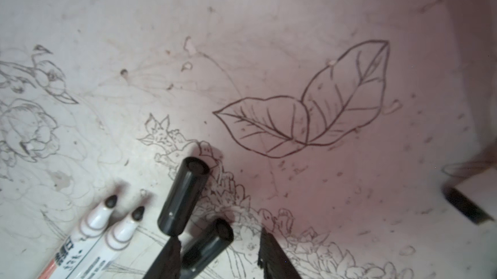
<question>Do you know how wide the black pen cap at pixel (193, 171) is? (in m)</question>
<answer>0.013 m.</answer>
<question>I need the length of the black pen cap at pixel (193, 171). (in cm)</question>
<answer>3.7 cm.</answer>
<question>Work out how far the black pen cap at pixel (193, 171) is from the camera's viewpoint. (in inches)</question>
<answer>3.2 in.</answer>
